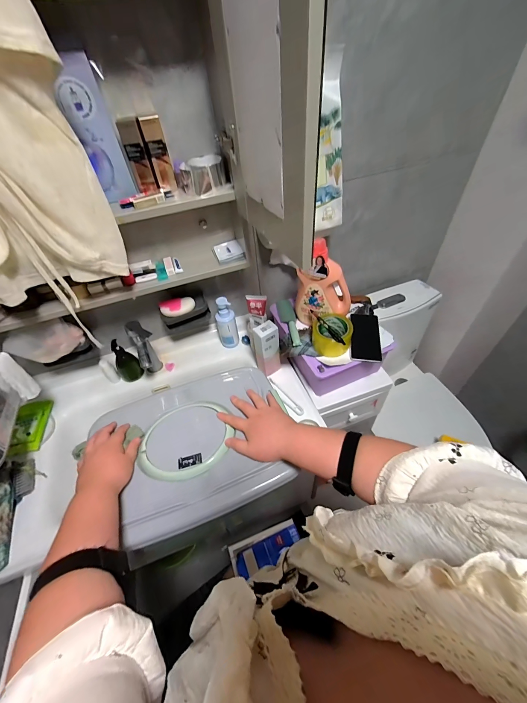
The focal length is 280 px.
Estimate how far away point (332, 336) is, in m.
0.70
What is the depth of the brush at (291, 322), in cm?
80.8
